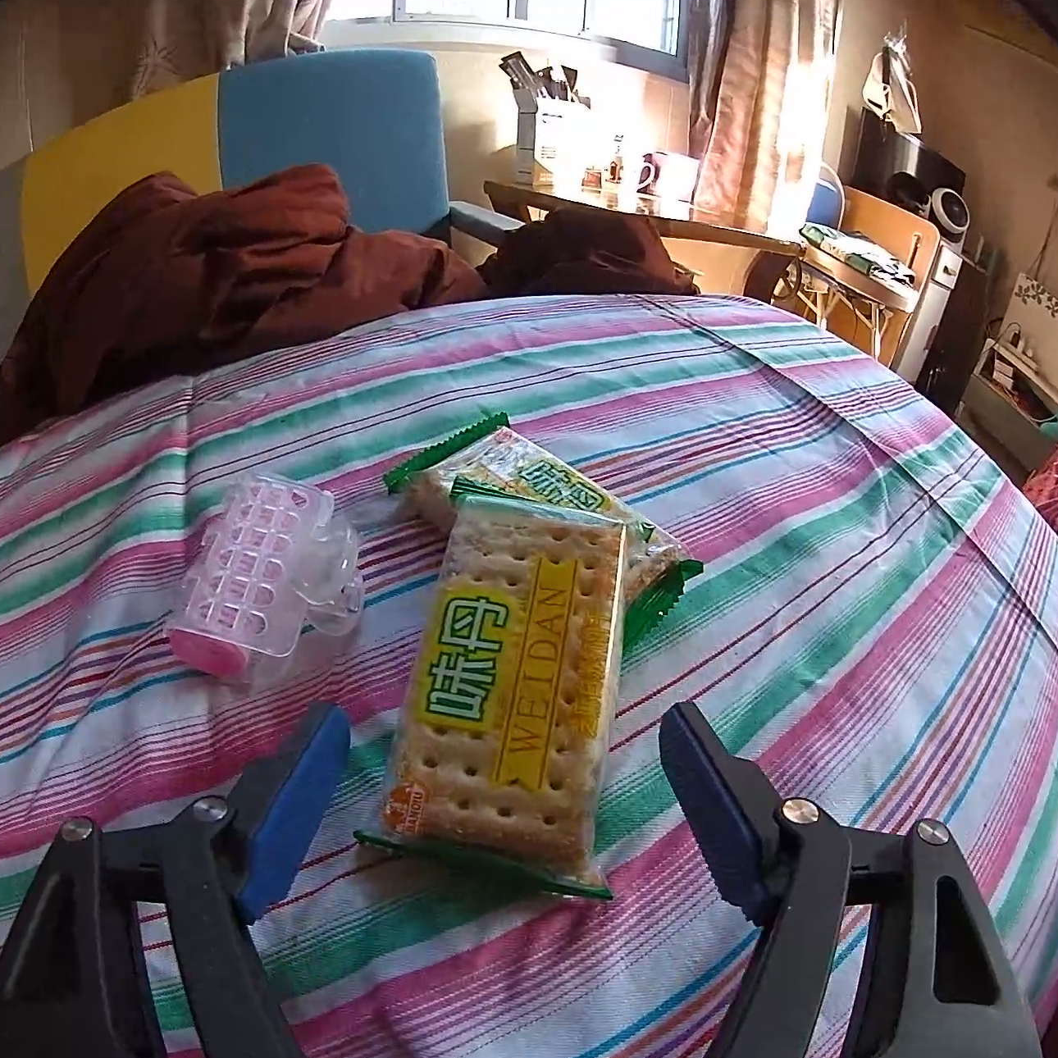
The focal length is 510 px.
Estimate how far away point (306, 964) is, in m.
0.085
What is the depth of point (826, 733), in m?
0.129
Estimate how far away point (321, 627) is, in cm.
15.1
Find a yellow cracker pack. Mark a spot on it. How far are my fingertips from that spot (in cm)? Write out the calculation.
Where the fingertips would meet: pixel (507, 709), depth ≈ 12.9 cm
Yellow cracker pack: pixel (514, 651), depth ≈ 11.8 cm
Ahead = object depth − fingertip depth = 11.8 − 12.9 = -1.1 cm
Right of the fingertips ≈ 0.2 cm
Down from the fingertips ≈ -1.7 cm
Distance = √(ahead² + right² + down²) = √((-1.1)² + 0.2² + (-1.7)²) = 2.0 cm
